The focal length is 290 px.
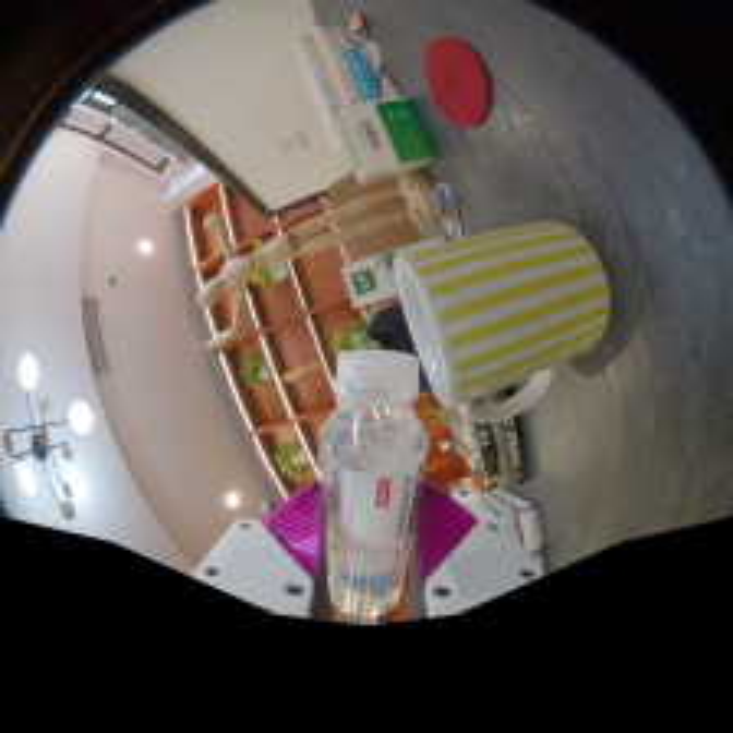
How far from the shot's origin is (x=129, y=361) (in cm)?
142.5

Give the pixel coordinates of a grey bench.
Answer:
(607,165)

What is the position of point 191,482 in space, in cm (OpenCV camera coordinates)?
(-129.3, 86.1, 165.9)

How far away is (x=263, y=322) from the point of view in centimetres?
235.6

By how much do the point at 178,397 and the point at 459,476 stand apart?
2.56 meters

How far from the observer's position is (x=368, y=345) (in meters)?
2.16

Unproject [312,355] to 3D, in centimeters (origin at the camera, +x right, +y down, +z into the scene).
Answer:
(-47.6, -8.4, 240.9)

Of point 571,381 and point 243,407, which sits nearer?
point 571,381

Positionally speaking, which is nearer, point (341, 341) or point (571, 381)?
point (571, 381)

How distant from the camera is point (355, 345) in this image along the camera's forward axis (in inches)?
85.82

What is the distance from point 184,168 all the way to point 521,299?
10.990 ft

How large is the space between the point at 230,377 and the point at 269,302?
73.8cm

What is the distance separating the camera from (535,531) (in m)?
0.25

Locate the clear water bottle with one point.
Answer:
(374, 492)

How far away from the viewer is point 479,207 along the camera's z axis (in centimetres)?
19.9

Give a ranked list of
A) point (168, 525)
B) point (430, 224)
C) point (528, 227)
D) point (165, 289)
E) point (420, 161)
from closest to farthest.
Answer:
point (528, 227) < point (420, 161) < point (430, 224) < point (168, 525) < point (165, 289)

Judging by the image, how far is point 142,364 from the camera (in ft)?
5.05

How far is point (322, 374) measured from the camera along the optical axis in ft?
8.02

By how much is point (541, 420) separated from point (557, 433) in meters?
0.03
